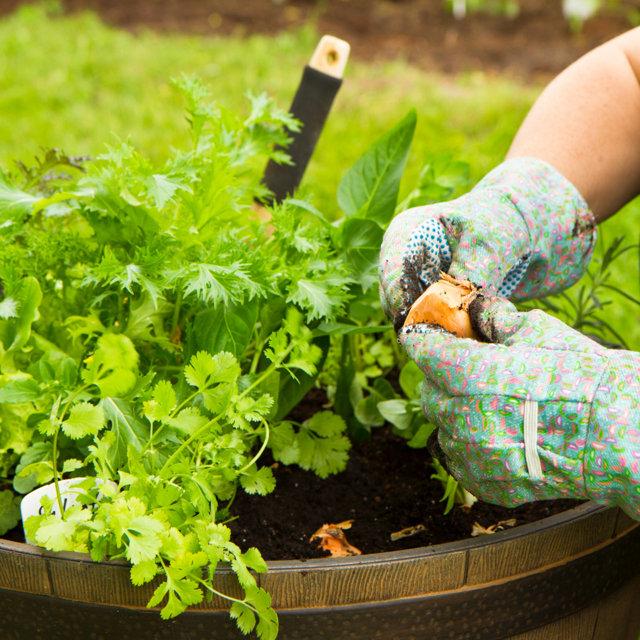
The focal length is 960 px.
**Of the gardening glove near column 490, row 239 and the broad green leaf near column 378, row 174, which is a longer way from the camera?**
the broad green leaf

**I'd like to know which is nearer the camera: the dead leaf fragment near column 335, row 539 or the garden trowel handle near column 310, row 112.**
Going with the dead leaf fragment.

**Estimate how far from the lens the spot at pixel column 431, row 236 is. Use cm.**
Roughly 59.8cm from the viewpoint.

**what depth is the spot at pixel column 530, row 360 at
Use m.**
It's about 0.525m away.

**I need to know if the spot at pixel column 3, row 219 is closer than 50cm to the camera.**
nope

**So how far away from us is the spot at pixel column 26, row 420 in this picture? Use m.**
That's 0.632m.

